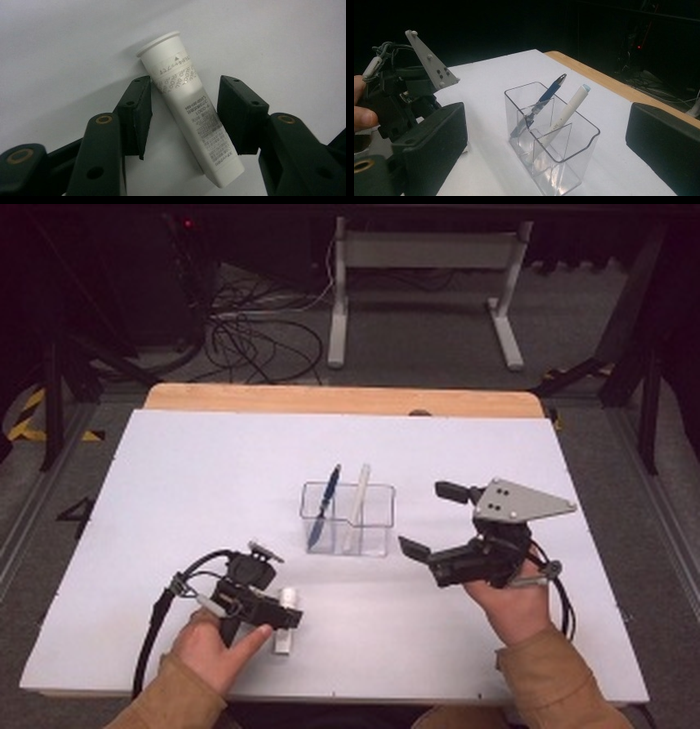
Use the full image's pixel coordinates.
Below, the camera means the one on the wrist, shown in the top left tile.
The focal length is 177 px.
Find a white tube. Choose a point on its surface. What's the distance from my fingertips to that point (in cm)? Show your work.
Where the fingertips would meet: at (188, 108), depth ≈ 11.2 cm
White tube: at (192, 107), depth ≈ 9.3 cm
Forward = object depth - fingertip depth = 9.3 - 11.2 = -1.9 cm
Right of the fingertips ≈ 0.0 cm
Down from the fingertips ≈ -0.2 cm
Straight-line distance = sqrt(forward^2 + right^2 + down^2) = sqrt((-1.9)^2 + 0.0^2 + (-0.2)^2) = 1.9 cm
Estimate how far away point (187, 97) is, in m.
0.09
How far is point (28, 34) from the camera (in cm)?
9.2
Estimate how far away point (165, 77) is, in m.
0.09
